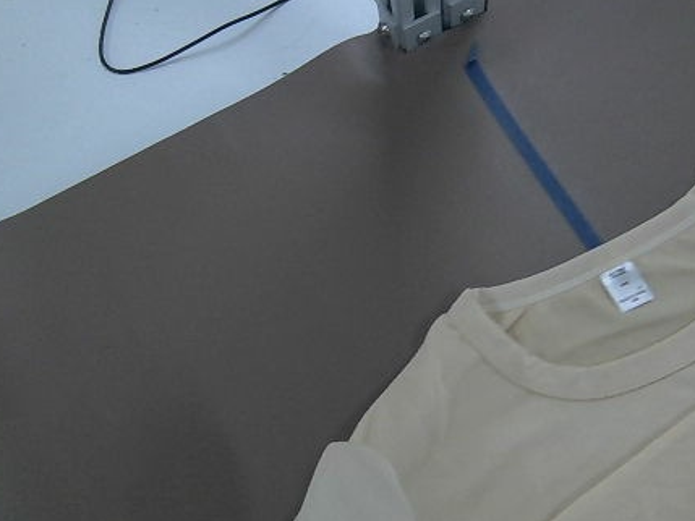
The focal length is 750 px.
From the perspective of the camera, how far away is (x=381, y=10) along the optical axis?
1.588 feet

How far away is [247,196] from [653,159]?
24.9 cm

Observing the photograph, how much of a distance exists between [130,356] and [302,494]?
13.2 cm

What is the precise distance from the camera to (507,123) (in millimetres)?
469

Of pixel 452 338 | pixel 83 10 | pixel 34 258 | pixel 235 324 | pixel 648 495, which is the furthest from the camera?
pixel 83 10

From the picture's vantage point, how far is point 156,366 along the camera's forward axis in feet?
1.45

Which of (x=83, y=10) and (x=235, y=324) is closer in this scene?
(x=235, y=324)

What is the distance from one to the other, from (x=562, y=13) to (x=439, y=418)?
0.922ft

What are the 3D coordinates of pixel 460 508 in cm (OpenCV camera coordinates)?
(5.8, 12.8, 38.0)

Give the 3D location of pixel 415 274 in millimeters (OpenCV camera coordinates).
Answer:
(40, 8, 438)

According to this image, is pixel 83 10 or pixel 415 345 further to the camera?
pixel 83 10

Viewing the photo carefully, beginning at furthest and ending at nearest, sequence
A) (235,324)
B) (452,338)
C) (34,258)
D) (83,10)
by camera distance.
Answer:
(83,10), (34,258), (235,324), (452,338)

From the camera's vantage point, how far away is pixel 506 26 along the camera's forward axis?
49.8 centimetres

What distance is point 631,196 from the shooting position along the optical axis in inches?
17.15

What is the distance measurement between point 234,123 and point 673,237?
0.925ft

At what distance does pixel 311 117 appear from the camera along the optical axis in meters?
0.49

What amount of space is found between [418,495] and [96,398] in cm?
19.3

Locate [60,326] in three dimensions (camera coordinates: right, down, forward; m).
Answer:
(-0.172, 0.040, 0.462)

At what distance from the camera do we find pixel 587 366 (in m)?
0.40

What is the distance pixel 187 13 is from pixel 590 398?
0.50 m

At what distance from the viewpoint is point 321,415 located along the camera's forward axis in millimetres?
413

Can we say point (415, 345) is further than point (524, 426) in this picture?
Yes

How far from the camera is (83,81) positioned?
677 mm
